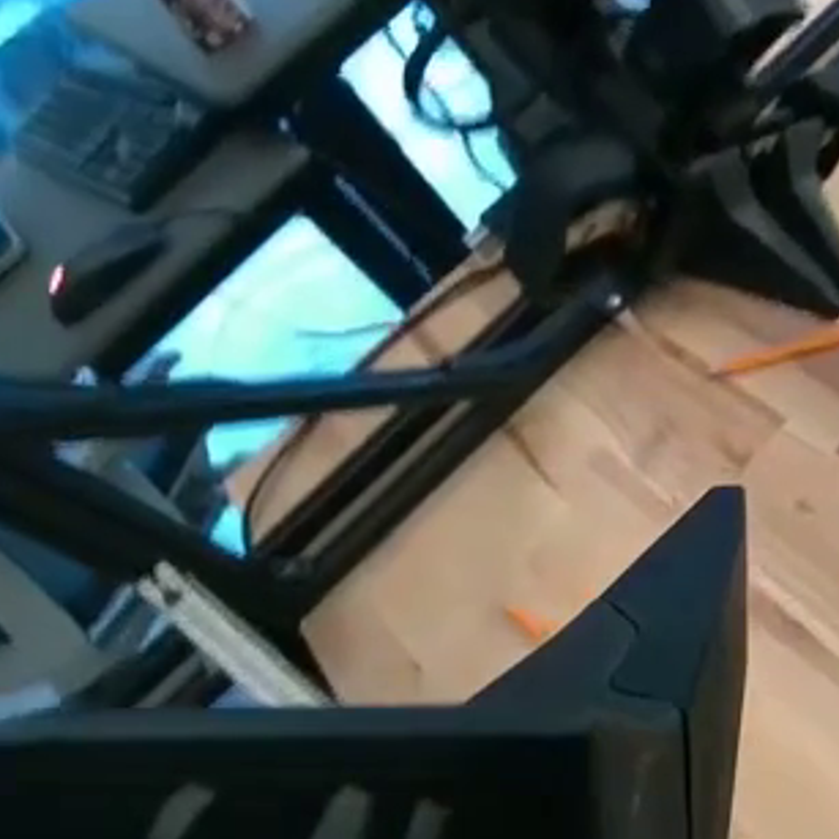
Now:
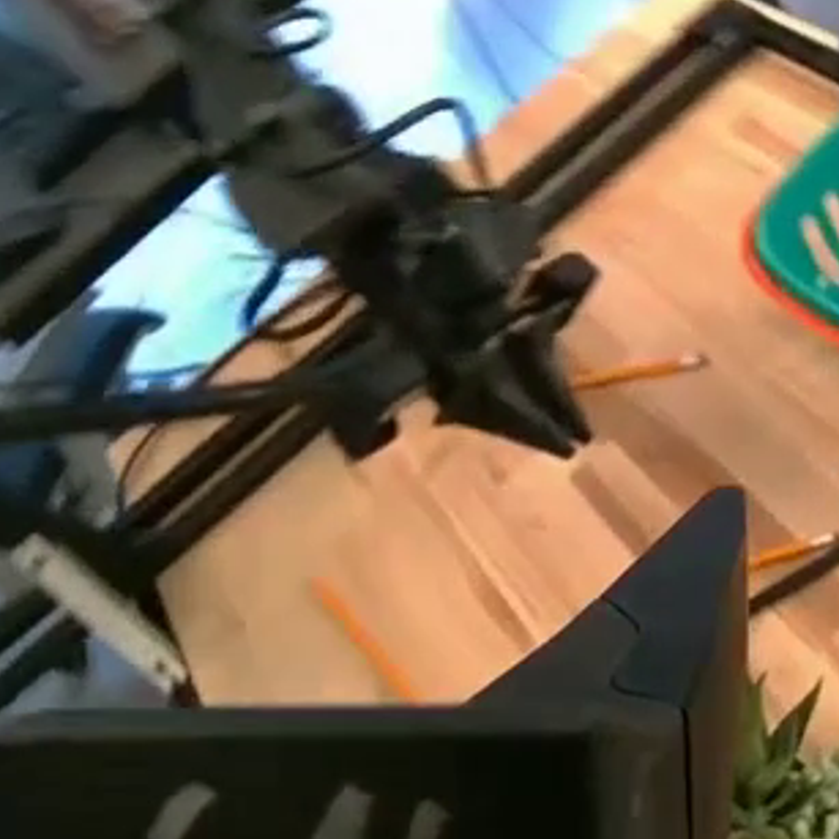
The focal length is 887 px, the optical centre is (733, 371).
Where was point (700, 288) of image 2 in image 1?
out of view
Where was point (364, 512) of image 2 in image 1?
[562, 520]
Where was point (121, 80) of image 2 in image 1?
[232, 77]
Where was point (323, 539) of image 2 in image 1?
[512, 556]
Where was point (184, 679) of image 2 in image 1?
hidden
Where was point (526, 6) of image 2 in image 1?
hidden
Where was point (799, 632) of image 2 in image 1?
out of view
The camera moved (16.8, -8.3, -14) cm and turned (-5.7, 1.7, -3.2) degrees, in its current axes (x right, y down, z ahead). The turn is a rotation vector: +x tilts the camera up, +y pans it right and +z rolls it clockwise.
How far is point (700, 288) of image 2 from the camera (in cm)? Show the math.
Same point in image 1: out of view, so can't triangulate
Estimated depth ≈ 72.6 cm
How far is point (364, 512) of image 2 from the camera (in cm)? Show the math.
Same point in image 1: (562, 520)
Lens distortion: small
Corrected for the turn = (562, 520) rotated by (5.7, -1.7, 3.2) degrees = (531, 421)
Disparity in x = 531 - 364 = 167 px
Pixels from centre = 531 - 733 = -202 px
Depth = (focal length · move right - pixels from centre · move ahead) / disparity = (887 · 16.8 - (-202) · (-14)) / 167 = (14901.6 - 2828) / 167 = 12073.6 / 167 = 72.3 cm
